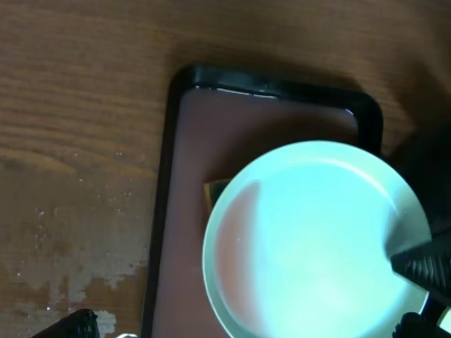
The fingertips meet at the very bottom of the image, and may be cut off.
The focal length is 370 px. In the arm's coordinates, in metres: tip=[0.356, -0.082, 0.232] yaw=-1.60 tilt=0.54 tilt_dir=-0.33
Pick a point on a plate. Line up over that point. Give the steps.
Plate: at (318, 212)
Where the gripper would land: (203, 260)
Offset right in the picture ≈ 0.095 m
Offset up in the picture ≈ 0.038 m
Picture right, in the arm's axes = (cos(yaw), sin(yaw)) = (cos(-1.60), sin(-1.60)) = (-0.029, -1.000)
Picture up, in the arm's axes = (-sin(yaw), cos(yaw)) = (1.000, -0.029)
Move = offset right · picture right + offset up · picture up = 0.095 · (-0.029, -1.000) + 0.038 · (1.000, -0.029) = (0.035, -0.096) m
Target = tip + move = (0.356, -0.082) + (0.035, -0.096) = (0.391, -0.178) m
Length of the move = √(0.035² + (-0.096)²) = 0.102 m
Already lined up (within 0.02 m)? 0.102 ≥ 0.02, so no
